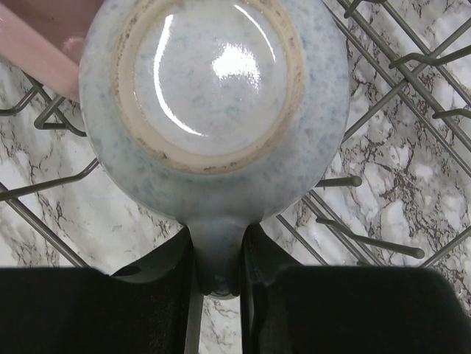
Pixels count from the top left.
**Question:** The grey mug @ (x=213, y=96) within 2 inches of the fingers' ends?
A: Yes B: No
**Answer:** B

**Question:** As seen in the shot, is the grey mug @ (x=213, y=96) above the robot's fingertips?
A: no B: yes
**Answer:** B

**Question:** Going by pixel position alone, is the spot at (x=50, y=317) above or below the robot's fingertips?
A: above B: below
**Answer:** B

